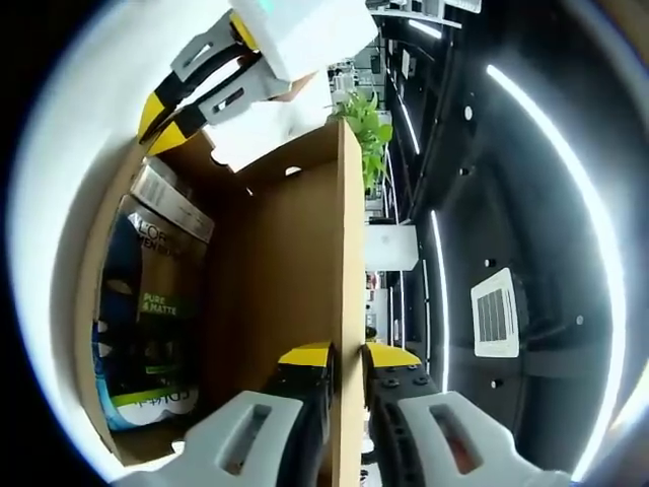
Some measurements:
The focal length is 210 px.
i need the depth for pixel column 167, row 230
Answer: 15.2 centimetres.
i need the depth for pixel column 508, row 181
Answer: 188.2 centimetres.
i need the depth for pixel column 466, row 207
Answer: 291.6 centimetres.
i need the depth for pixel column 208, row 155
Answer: 18.1 centimetres.
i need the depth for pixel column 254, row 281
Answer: 19.7 centimetres.
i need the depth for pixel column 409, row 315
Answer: 510.5 centimetres.
